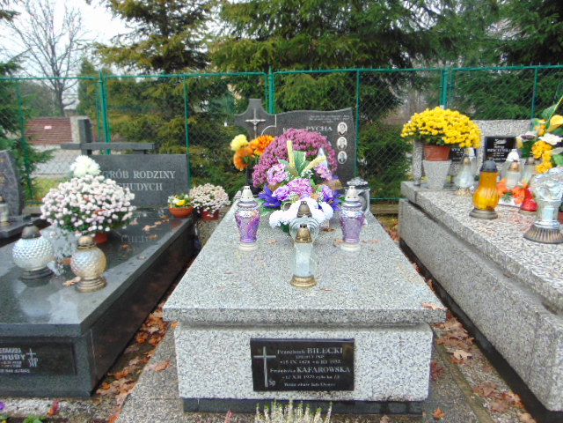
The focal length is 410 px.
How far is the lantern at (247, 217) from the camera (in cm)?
205.7
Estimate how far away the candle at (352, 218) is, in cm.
203.4
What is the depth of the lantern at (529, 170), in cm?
318.3
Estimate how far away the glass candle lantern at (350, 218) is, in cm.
203.4
